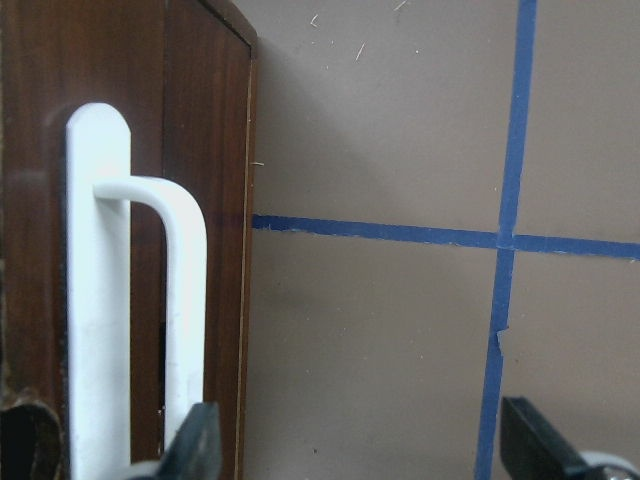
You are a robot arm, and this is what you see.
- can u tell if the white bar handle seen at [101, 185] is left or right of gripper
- left
